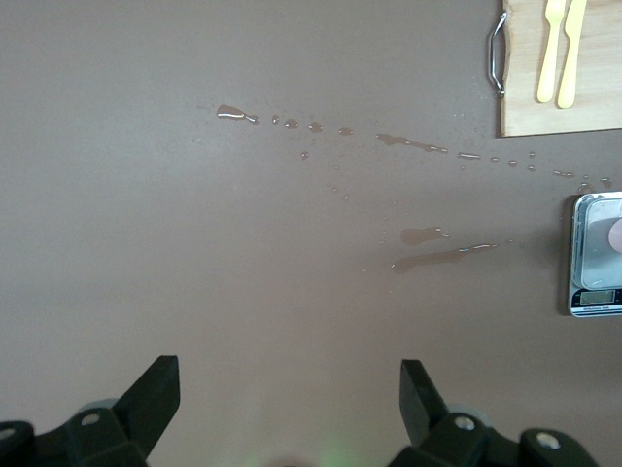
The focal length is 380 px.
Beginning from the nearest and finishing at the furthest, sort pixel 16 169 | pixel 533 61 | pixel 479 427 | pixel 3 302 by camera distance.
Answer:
pixel 479 427 < pixel 533 61 < pixel 16 169 < pixel 3 302

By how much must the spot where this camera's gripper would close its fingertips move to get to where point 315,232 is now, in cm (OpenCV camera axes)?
(1.2, -7.1, 44.3)

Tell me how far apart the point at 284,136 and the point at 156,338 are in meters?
0.402

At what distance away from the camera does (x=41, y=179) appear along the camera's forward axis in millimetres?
589

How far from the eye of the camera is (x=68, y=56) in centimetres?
55.3

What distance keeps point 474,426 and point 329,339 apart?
557 mm

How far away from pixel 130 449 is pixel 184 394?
65.0 centimetres

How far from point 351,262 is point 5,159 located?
567mm

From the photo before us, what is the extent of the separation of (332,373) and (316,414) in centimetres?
8.8

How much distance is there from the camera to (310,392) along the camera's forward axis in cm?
66.5

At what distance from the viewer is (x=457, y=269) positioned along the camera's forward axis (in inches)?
24.42

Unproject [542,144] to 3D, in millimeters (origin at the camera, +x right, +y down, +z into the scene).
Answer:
(354, -144, 578)

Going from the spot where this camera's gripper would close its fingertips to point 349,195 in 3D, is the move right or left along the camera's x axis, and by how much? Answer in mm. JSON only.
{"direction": "right", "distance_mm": 66}

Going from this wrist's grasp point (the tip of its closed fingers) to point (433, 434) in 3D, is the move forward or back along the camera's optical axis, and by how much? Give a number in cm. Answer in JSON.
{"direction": "back", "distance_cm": 6.1}

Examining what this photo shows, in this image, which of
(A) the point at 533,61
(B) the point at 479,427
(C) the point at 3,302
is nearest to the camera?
(B) the point at 479,427

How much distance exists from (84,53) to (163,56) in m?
0.118

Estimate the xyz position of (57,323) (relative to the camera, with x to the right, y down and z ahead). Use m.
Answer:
(-0.438, 0.147, 0.638)

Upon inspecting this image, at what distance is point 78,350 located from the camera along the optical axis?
64.9 cm

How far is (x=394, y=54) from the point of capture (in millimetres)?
553

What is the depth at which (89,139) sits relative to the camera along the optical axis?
57.7 centimetres

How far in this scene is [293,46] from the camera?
55.1cm

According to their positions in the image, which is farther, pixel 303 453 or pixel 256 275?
pixel 303 453

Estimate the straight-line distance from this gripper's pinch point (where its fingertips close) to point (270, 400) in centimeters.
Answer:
55.7

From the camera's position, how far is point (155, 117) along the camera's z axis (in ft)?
1.873

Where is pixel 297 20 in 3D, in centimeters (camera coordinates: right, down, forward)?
(-2.4, -31.5, 54.4)

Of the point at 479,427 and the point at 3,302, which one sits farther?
the point at 3,302

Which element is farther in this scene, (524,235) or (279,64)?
(524,235)
